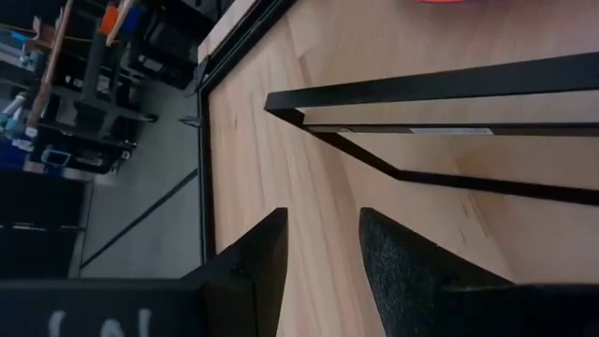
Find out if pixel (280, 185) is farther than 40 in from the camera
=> no
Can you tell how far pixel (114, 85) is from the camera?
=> 3.486 m.
